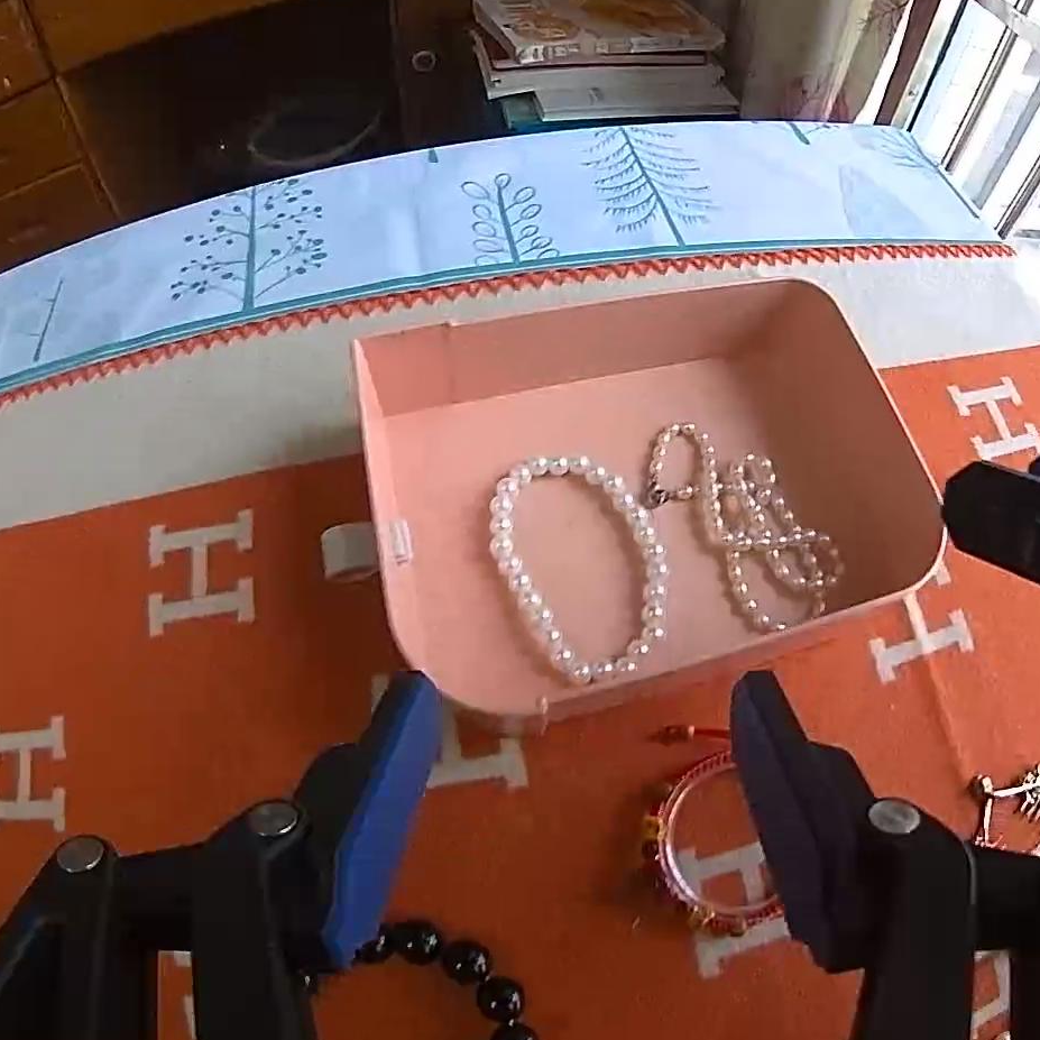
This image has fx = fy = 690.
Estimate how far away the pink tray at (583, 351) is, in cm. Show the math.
Real span ≈ 13.1 cm
Edges: (626, 297), (678, 671)
Span in the image = √((678 - 626)² + (671 - 297)²) = 378 px
Depth = focal length · real span / span in the image = 690 · 13.1 / 378 = 23.9 cm
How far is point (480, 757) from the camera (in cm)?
20.7
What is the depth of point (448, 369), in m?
0.244
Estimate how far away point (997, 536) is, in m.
0.114
